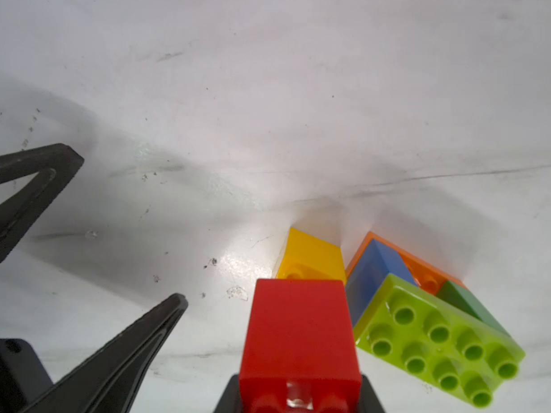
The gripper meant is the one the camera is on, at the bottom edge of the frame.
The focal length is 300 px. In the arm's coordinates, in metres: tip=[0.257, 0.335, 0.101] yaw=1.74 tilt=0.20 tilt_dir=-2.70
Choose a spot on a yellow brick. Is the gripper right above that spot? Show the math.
Yellow brick: pixel (311, 257)
Going straight down, the gripper lands at: (299, 398)
Offset right in the image ≈ 0.003 m
Offset up in the image ≈ 0.021 m
Image right, in the arm's axes = (cos(yaw), sin(yaw)) = (cos(1.74), sin(1.74)) = (-0.168, 0.986)
Image up, in the arm's axes = (-sin(yaw), cos(yaw)) = (-0.986, -0.168)
Move = offset right × image right + offset up × image up = 0.003 × (-0.168, 0.986) + 0.021 × (-0.986, -0.168) = (-0.021, -0.001) m
Goal = tip + move = (0.257, 0.335) + (-0.021, -0.001) = (0.236, 0.334) m
Distance to move = √((-0.021)² + (-0.001)²) = 0.021 m
Lined up (within 0.02 m)? 0.021 ≥ 0.02, so no
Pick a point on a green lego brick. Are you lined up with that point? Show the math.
Green lego brick: pixel (413, 330)
Going straight down, the gripper lands at: (299, 398)
Offset right in the image ≈ 0.044 m
Offset up in the image ≈ 0.005 m
Image right, in the arm's axes = (cos(yaw), sin(yaw)) = (cos(1.74), sin(1.74)) = (-0.168, 0.986)
Image up, in the arm's axes = (-sin(yaw), cos(yaw)) = (-0.986, -0.168)
Move = offset right × image right + offset up × image up = 0.044 × (-0.168, 0.986) + 0.005 × (-0.986, -0.168) = (-0.012, 0.043) m
Goal = tip + move = (0.257, 0.335) + (-0.012, 0.043) = (0.245, 0.378) m
Distance to move = √((-0.012)² + 0.043²) = 0.045 m
Lined up (within 0.02 m)? 0.045 ≥ 0.02, so no
